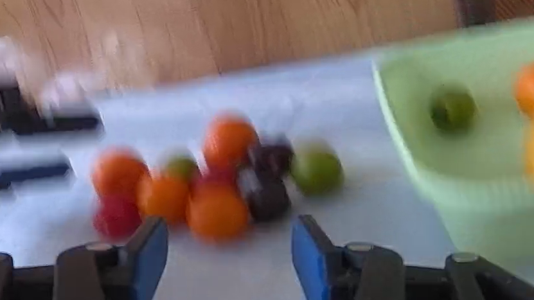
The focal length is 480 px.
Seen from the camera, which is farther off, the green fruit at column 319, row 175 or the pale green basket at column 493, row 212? the green fruit
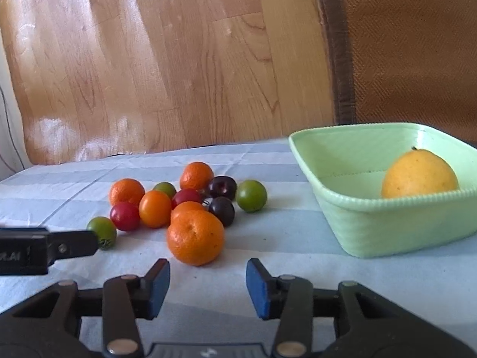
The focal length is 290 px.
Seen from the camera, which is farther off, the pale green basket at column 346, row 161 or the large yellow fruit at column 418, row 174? the pale green basket
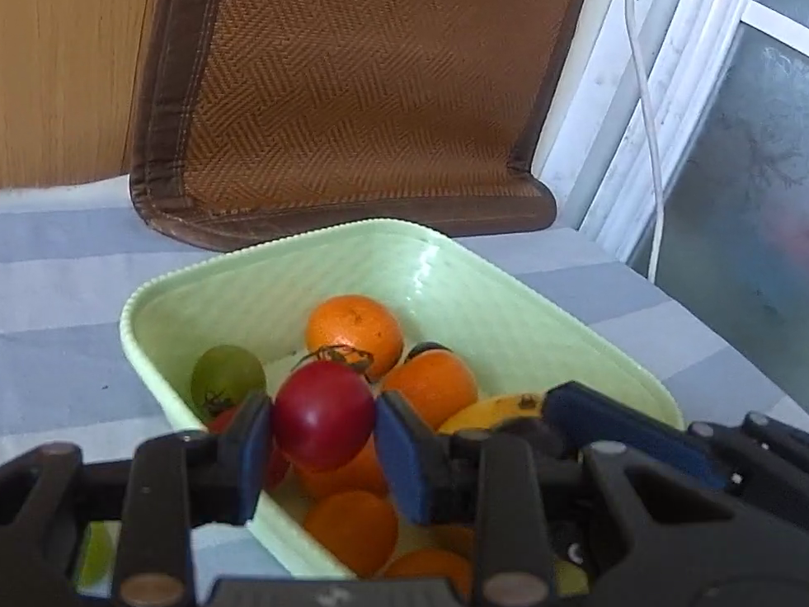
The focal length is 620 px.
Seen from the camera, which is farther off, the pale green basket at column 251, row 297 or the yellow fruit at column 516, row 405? the pale green basket
